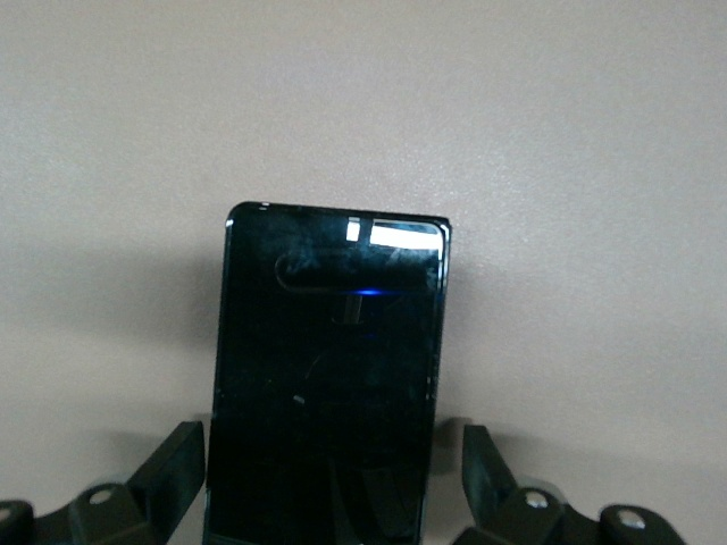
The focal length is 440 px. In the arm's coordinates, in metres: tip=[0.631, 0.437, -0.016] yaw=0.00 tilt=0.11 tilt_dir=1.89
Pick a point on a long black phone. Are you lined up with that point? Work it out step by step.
Long black phone: at (332, 315)
Going straight down, the gripper lands at: (337, 434)
Error right in the image: about 0.003 m
Error up in the image: about 0.049 m
Image right, in the arm's axes = (cos(yaw), sin(yaw)) = (cos(0.00), sin(0.00)) = (1.000, 0.000)
Image up, in the arm's axes = (-sin(yaw), cos(yaw)) = (0.000, 1.000)
Move = error right * image right + error up * image up = 0.003 * (1.000, 0.000) + 0.049 * (0.000, 1.000) = (0.003, 0.049) m
New position = tip + move = (0.631, 0.437) + (0.003, 0.049) = (0.634, 0.486) m
Length of the move = sqrt(0.003^2 + 0.049^2) = 0.049 m
Lined up (within 0.02 m)? 0.049 >= 0.02, so no
